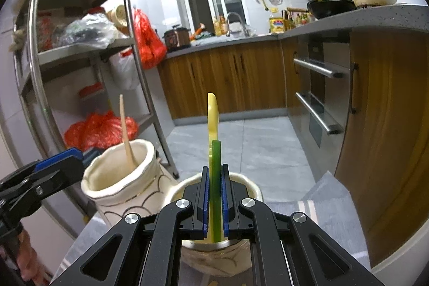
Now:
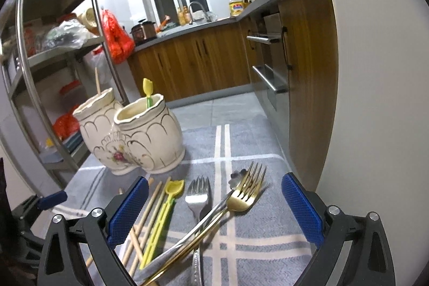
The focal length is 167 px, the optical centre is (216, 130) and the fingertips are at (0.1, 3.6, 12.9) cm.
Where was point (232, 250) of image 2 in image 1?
out of view
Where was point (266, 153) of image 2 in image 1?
[357, 252]
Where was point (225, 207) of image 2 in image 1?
out of view
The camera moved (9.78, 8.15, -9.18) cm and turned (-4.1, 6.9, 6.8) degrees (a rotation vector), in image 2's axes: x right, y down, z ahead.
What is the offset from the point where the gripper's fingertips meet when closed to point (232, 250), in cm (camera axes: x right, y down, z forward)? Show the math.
Same point in image 1: out of view, so can't triangulate
Depth ≈ 12.0 cm
Right of the camera ≈ 1.5 cm
Down from the camera ≈ 10.8 cm
From the fingertips = (right, down, depth) - fingertips = (1.5, 10.8, 12.0) - (0.1, 3.6, 12.9) = (1.4, 7.2, -0.9) cm
Is that point where the fingertips would close? no
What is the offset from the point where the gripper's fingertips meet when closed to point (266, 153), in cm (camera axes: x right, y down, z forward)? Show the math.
Same point in image 1: (357, 252)
Lens distortion: too large to triangulate
Depth ≈ 21.8 cm
Right of the camera ≈ 6.8 cm
Down from the camera ≈ 3.2 cm
From the fingertips = (right, down, depth) - fingertips = (6.8, 3.2, 21.8) - (0.1, 3.6, 12.9) = (6.7, -0.4, 8.9) cm
Is that point where the fingertips would close? no
